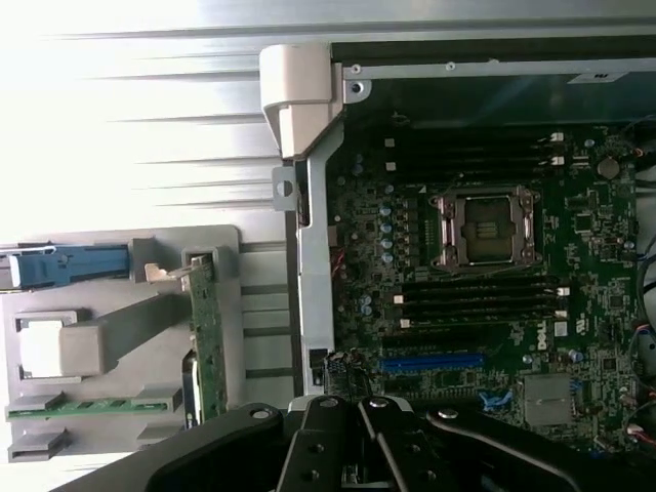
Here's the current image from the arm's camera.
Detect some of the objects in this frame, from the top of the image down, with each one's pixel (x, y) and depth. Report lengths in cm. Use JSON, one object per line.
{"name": "blue plastic component", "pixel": [45, 265], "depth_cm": 22.3}
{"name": "green circuit board", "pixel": [495, 273], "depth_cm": 36.3}
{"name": "green circuit board", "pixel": [206, 326], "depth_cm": 31.6}
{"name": "blue plastic component", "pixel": [448, 361], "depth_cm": 36.3}
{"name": "blue plastic component", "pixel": [490, 403], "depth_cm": 35.6}
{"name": "green circuit board", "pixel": [63, 408], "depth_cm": 35.2}

